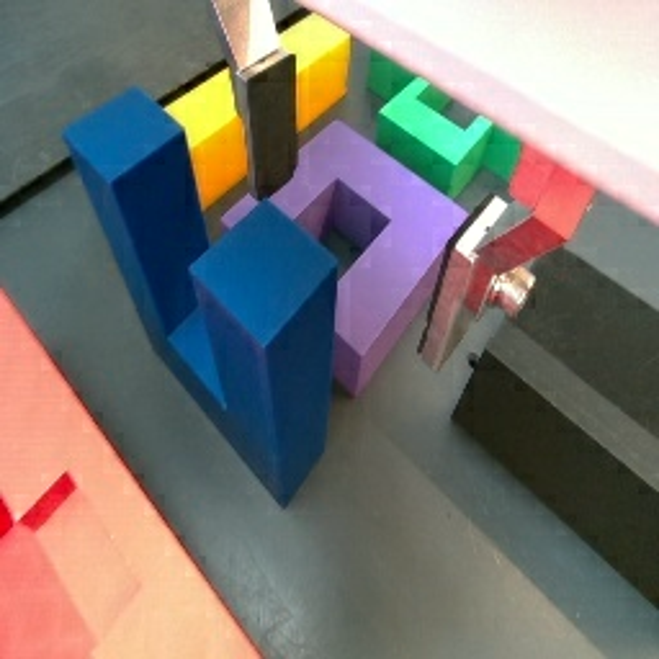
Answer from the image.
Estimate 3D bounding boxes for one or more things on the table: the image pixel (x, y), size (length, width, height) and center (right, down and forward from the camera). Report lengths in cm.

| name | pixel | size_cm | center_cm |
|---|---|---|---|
| blue U-shaped block | [245, 320] | [10.0, 3.1, 10.0] | [-4.6, -0.1, 16.4] |

